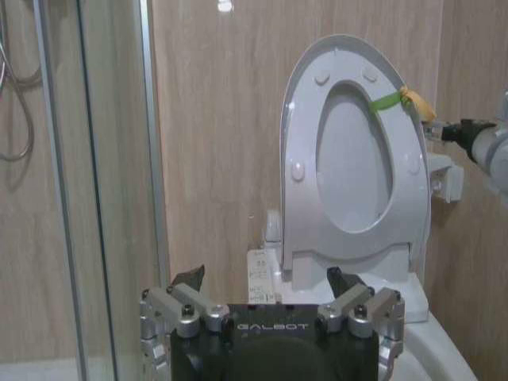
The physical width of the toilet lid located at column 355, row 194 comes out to 35.9 cm.
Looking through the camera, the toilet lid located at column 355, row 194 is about 70.6 cm away.
